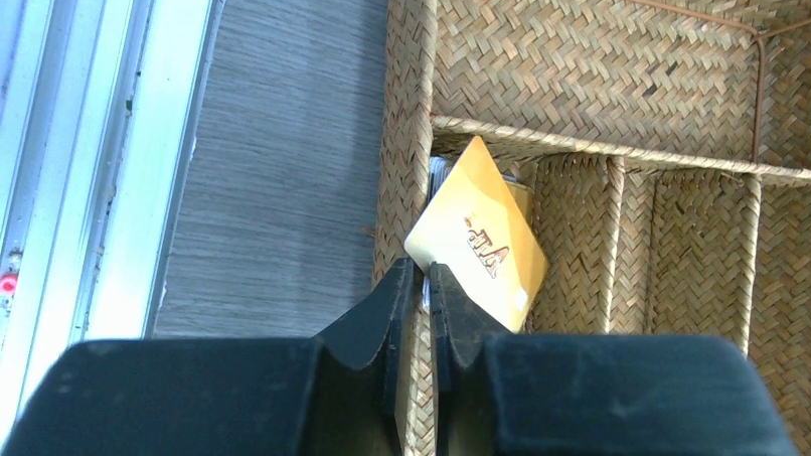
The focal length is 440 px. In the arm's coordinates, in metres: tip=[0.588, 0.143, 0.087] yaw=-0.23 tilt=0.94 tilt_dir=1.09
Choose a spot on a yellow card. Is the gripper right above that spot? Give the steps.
Yellow card: pixel (472, 235)
Spot straight below the gripper: (378, 257)
Offset right in the picture ≈ 0.024 m
Offset up in the picture ≈ 0.012 m
Picture right, in the arm's axes = (cos(yaw), sin(yaw)) = (cos(-0.23), sin(-0.23)) = (0.974, -0.228)
Picture up, in the arm's axes = (-sin(yaw), cos(yaw)) = (0.228, 0.974)
Move = offset right × picture right + offset up × picture up = 0.024 × (0.974, -0.228) + 0.012 × (0.228, 0.974) = (0.026, 0.006) m
Target = tip + move = (0.588, 0.143) + (0.026, 0.006) = (0.614, 0.149) m
Length of the move = √(0.026² + 0.006²) = 0.027 m
Lined up (within 0.02 m)? 0.027 ≥ 0.02, so no
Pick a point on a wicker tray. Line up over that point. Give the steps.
Wicker tray: pixel (679, 76)
Spot straight below the gripper: (378, 257)
Offset right in the picture ≈ 0.188 m
Offset up in the picture ≈ 0.108 m
Picture right, in the arm's axes = (cos(yaw), sin(yaw)) = (cos(-0.23), sin(-0.23)) = (0.974, -0.228)
Picture up, in the arm's axes = (-sin(yaw), cos(yaw)) = (0.228, 0.974)
Move = offset right × picture right + offset up × picture up = 0.188 × (0.974, -0.228) + 0.108 × (0.228, 0.974) = (0.208, 0.062) m
Target = tip + move = (0.588, 0.143) + (0.208, 0.062) = (0.796, 0.205) m
Length of the move = √(0.208² + 0.062²) = 0.217 m
Already lined up (within 0.02 m)? 0.217 ≥ 0.02, so no
